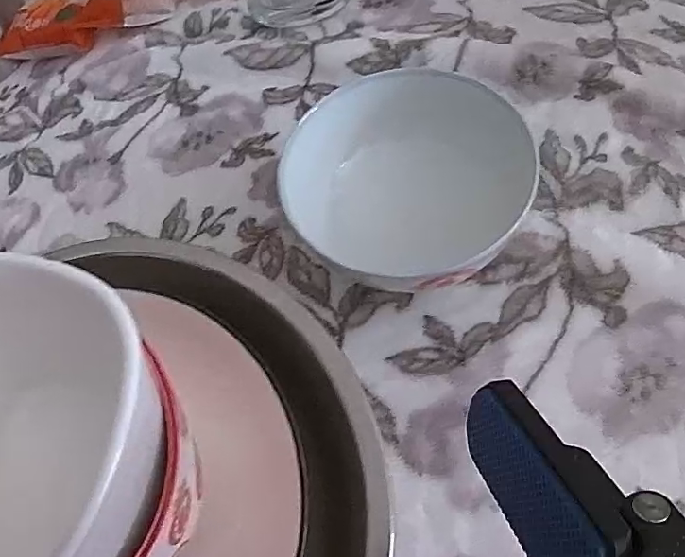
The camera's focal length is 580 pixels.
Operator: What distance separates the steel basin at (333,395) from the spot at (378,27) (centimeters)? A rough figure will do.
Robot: Roughly 28 cm in a straight line.
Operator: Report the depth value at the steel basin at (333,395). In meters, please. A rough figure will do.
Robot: The steel basin at (333,395) sits about 0.19 m away.
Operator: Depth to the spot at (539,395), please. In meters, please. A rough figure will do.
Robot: Approximately 0.24 m.
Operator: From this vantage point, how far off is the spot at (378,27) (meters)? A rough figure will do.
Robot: Its depth is about 0.37 m.
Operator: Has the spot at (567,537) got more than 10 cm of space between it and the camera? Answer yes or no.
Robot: no
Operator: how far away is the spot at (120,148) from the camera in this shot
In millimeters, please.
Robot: Looks like 356 mm.
